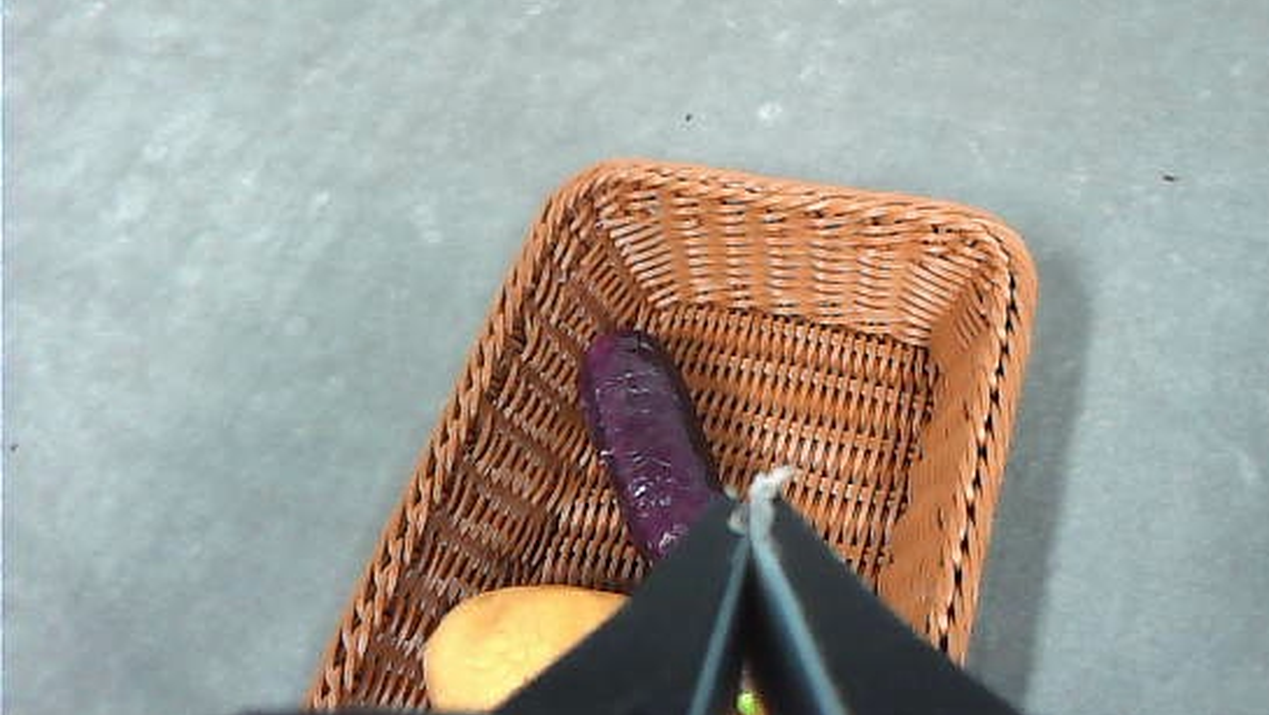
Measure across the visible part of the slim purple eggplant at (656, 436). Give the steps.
Actual size ~ 3.8 cm
Opposite edges: (598, 459), (696, 421)
Size in pixels = sqrt((696 - 598)**2 + (459 - 421)**2) = 105 px
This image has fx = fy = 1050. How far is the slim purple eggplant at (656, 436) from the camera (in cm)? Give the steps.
Distance = focal length * actual size / size in pixels = 1050 * 3.8 / 105 = 38.0 cm
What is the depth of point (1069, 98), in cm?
48.6
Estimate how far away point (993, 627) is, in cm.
37.5
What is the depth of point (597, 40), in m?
0.55
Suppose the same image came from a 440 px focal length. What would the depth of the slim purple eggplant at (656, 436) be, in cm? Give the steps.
Distance = focal length * actual size / size in pixels = 440 * 3.8 / 105 = 15.9 cm
